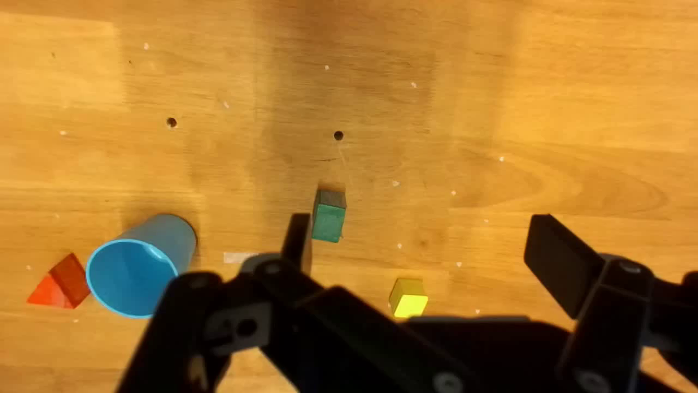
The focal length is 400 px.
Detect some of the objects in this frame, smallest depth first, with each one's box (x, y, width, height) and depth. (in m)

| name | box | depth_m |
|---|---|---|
| green block | [312, 190, 34, 53] | 0.387 |
| blue cup | [86, 214, 110, 104] | 0.389 |
| red triangular block | [27, 253, 63, 55] | 0.397 |
| yellow block | [389, 279, 39, 39] | 0.430 |

